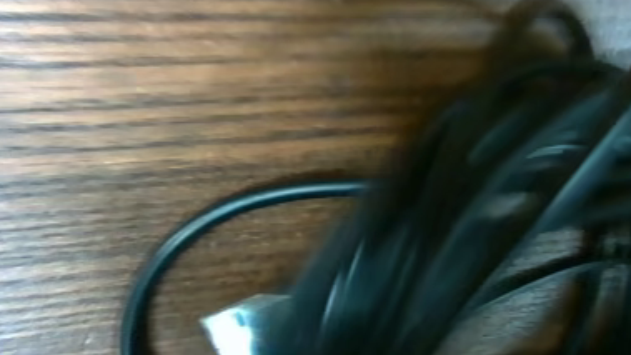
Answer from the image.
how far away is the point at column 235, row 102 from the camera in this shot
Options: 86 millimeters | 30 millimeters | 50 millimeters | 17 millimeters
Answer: 86 millimeters
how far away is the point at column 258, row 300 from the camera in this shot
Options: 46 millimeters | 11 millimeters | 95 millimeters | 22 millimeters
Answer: 95 millimeters
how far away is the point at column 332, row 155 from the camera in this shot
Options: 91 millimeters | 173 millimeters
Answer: 91 millimeters
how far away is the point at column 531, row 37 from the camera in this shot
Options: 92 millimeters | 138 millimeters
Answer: 92 millimeters
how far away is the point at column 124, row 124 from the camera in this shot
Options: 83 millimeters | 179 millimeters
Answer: 83 millimeters
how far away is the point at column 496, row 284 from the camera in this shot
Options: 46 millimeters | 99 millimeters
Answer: 99 millimeters
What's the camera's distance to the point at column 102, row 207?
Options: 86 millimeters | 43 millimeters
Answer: 86 millimeters
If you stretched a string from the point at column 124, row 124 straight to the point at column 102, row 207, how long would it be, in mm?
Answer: 14 millimeters
